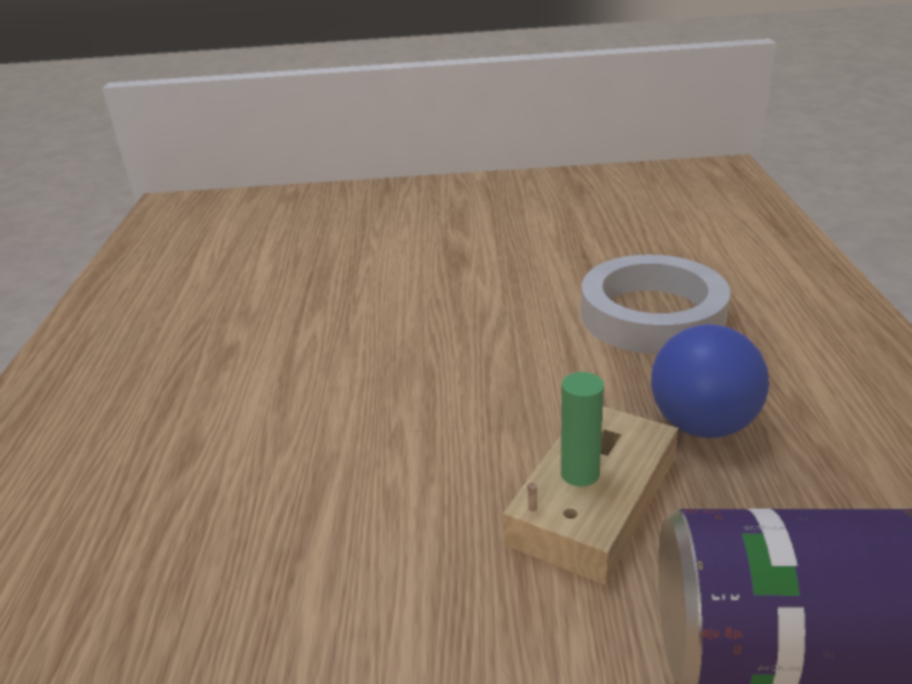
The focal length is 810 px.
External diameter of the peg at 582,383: 2.1 centimetres
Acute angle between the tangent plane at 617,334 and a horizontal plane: 90 deg
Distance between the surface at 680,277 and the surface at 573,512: 27.4 centimetres
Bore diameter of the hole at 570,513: 0.7 centimetres
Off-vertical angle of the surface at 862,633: 31 deg
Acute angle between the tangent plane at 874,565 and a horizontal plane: 20 deg
